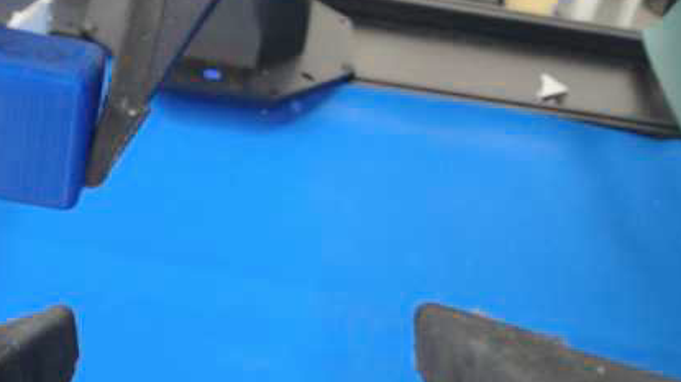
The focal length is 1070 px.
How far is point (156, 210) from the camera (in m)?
0.63
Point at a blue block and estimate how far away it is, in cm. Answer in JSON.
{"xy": [23, 92], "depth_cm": 26.1}
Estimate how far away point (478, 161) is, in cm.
73.7
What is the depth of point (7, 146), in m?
0.27
